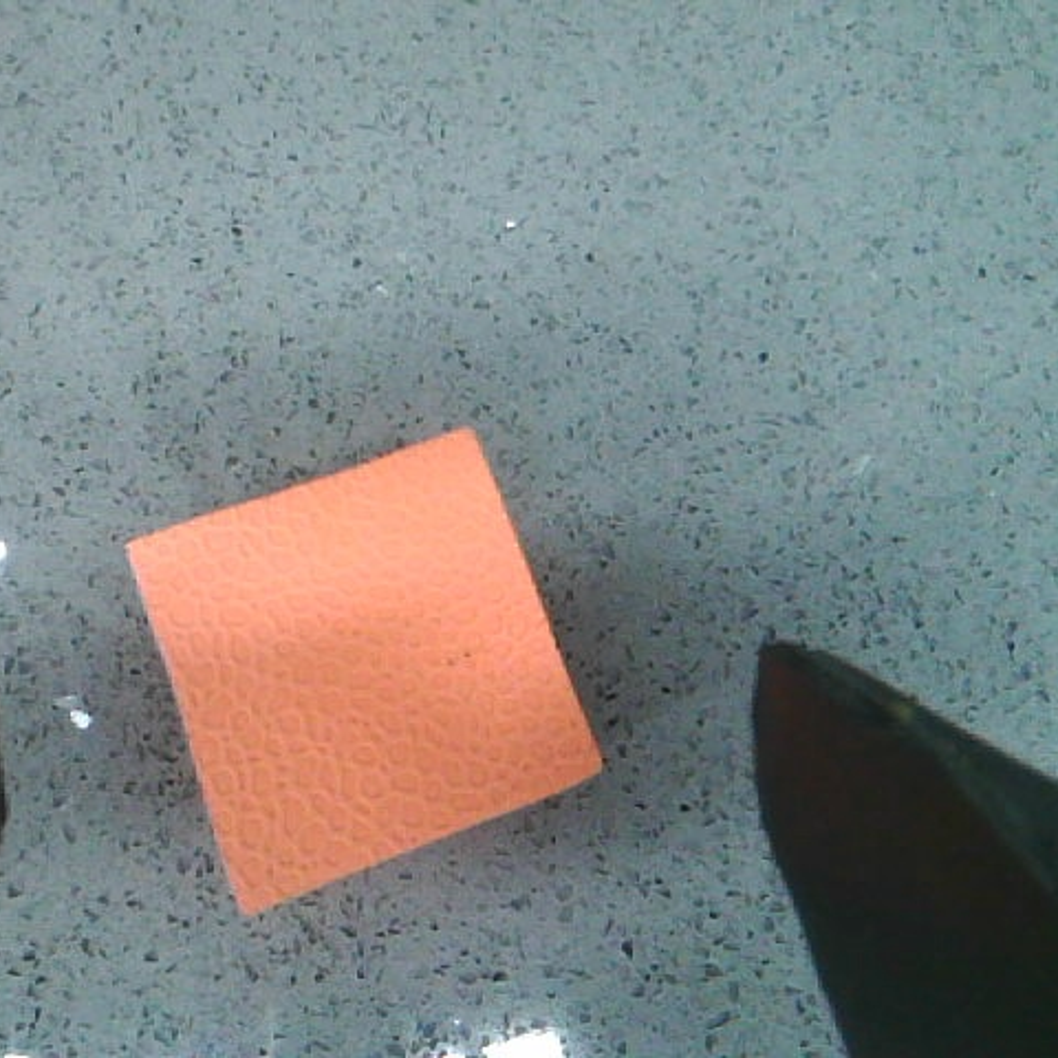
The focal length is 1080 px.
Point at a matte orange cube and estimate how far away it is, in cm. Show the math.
Pixel: (378, 699)
Edge pixels: (297, 486), (424, 843)
Apparent span = √((424 - 297)² + (843 - 486)²) = 379 px
True span ≈ 5.8 cm
Distance from the camera = focal length × true span / apparent span = 1080 × 5.8 / 379 = 16.5 cm
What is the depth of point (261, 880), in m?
0.157
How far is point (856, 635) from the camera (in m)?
0.231
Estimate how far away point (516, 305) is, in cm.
25.0
